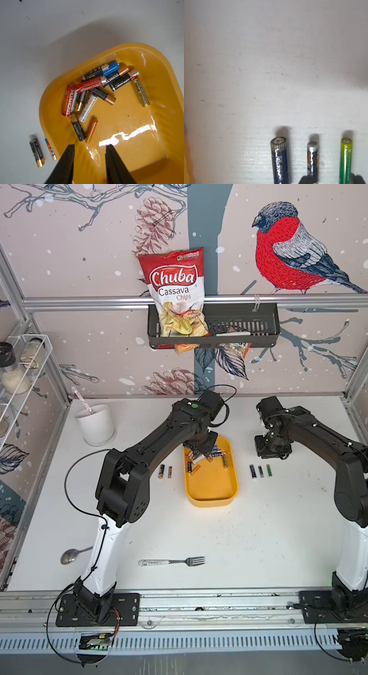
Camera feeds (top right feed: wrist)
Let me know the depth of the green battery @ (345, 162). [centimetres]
13.6 cm
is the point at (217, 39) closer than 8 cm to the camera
no
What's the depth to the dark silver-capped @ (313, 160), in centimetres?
14.3 cm
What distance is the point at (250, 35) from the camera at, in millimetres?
142 mm
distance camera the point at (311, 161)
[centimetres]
14.3 cm
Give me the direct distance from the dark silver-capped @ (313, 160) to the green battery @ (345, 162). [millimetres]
27 mm
